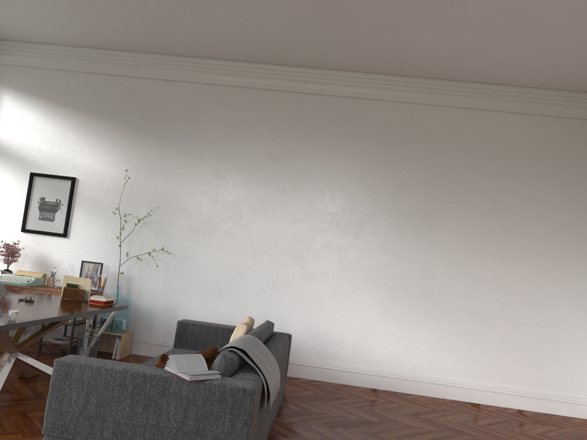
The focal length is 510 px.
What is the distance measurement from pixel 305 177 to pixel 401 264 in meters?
1.66

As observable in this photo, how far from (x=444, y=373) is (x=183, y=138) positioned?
450 centimetres

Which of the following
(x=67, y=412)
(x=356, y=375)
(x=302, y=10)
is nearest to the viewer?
(x=67, y=412)

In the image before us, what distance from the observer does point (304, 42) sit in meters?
5.96

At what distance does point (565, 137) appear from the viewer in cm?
638

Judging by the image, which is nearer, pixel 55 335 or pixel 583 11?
pixel 583 11

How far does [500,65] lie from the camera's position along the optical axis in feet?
19.5

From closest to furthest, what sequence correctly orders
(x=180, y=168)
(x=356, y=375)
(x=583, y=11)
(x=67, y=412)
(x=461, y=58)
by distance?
1. (x=67, y=412)
2. (x=583, y=11)
3. (x=461, y=58)
4. (x=356, y=375)
5. (x=180, y=168)

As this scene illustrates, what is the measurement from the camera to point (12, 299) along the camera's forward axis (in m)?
4.66

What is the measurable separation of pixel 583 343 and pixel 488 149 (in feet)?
8.65

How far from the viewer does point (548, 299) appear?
624 centimetres

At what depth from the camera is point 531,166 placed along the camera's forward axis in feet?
20.9

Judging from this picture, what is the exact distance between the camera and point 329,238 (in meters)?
6.51

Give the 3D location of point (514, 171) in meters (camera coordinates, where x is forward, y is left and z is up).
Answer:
(6.40, -2.78, 0.75)

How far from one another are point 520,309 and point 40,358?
5.68 m

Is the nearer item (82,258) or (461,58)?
(461,58)

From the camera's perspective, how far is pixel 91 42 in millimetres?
6767

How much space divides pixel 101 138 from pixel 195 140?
4.24 ft

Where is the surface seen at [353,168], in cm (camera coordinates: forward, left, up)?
(656, -77, 81)

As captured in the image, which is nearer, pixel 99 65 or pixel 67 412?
pixel 67 412

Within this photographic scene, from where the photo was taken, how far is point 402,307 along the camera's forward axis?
6.37m

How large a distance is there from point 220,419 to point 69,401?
0.91m

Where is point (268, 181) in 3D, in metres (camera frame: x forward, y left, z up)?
(6.63, 0.33, 0.65)
